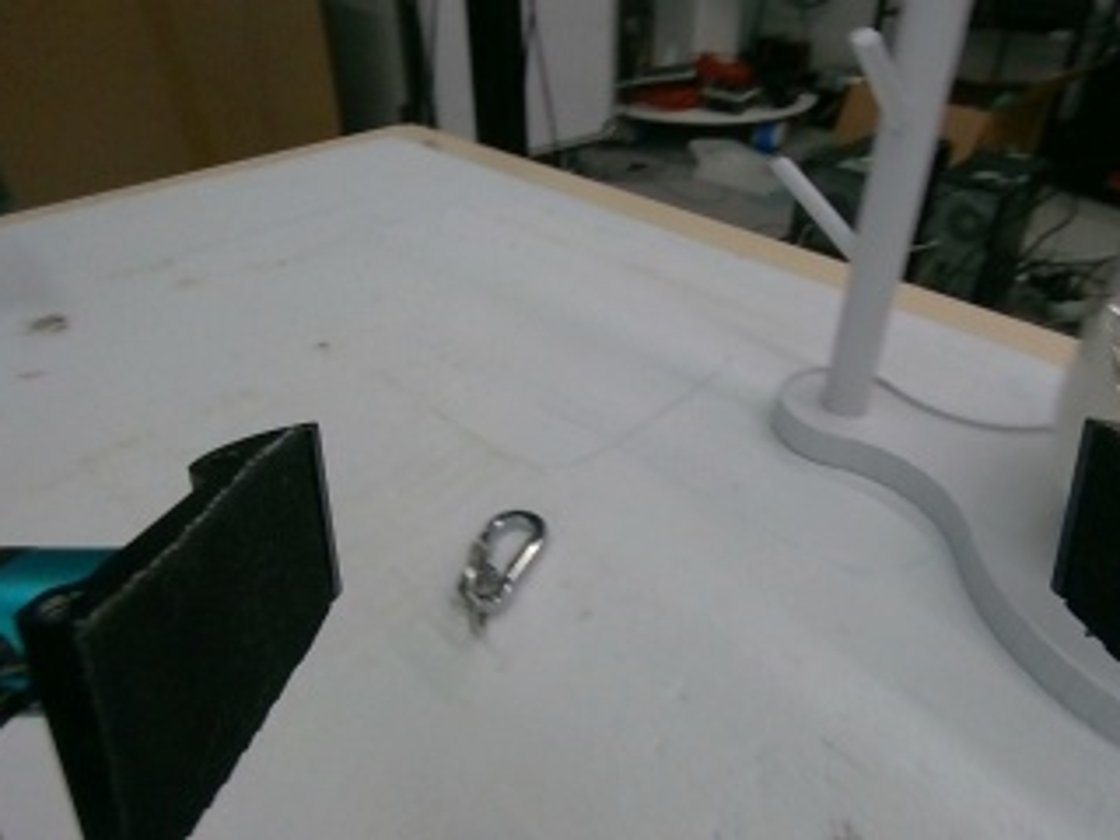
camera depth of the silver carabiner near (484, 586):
25.7 cm.
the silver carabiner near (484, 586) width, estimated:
2.0 cm.
